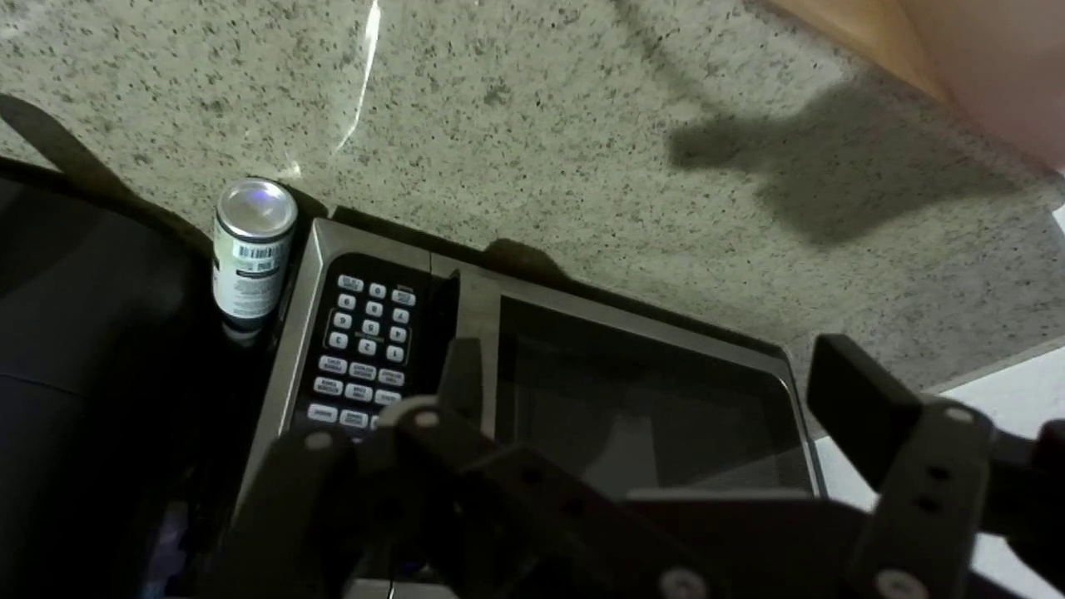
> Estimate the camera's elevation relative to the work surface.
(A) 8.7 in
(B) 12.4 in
B
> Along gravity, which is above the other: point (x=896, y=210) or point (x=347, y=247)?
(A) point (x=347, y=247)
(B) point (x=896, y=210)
A
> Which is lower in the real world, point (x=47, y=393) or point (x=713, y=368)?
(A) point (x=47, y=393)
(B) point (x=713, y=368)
B
